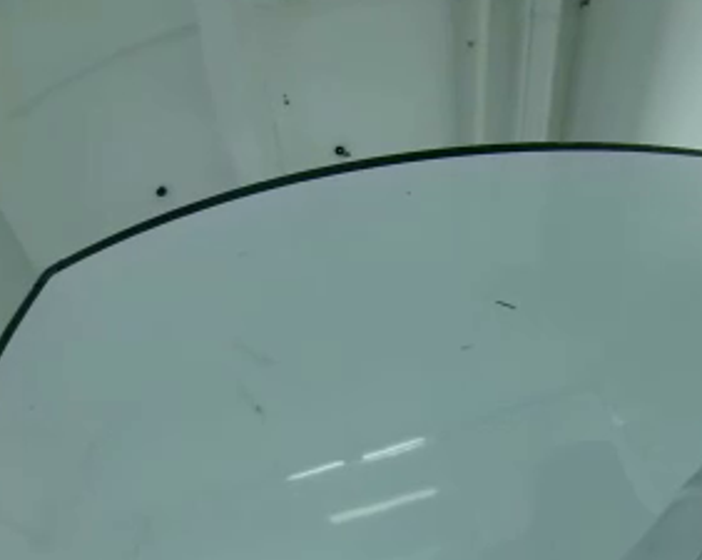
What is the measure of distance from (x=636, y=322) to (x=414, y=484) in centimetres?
14.0

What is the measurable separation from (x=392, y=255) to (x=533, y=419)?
14.7cm

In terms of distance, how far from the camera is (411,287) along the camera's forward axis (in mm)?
214

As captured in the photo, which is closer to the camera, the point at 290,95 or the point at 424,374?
the point at 424,374

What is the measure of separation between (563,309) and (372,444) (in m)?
0.118

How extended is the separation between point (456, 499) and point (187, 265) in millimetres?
270

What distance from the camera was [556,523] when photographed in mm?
89

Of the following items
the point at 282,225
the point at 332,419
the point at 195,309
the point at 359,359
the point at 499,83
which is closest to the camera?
the point at 332,419

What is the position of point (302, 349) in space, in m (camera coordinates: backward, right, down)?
(-0.193, -0.024, 0.033)

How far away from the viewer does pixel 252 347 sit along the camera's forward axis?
20.5 cm

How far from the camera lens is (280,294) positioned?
9.40 inches

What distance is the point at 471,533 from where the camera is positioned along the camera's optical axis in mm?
96

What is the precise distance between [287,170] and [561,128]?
1689mm

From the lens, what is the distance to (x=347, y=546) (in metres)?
0.106

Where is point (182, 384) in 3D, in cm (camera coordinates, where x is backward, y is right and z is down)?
(-19.7, -8.8, 4.7)

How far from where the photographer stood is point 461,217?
0.276 meters

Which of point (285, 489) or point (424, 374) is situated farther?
point (424, 374)

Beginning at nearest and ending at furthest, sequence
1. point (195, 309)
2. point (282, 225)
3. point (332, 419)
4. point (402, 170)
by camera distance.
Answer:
1. point (332, 419)
2. point (195, 309)
3. point (282, 225)
4. point (402, 170)

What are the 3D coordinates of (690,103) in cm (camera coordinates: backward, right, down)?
(-121.2, 128.5, -89.4)

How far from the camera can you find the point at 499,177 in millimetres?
334

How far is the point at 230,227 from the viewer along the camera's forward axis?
13.64 inches

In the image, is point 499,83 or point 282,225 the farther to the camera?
point 499,83

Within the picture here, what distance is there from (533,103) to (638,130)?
0.584 m
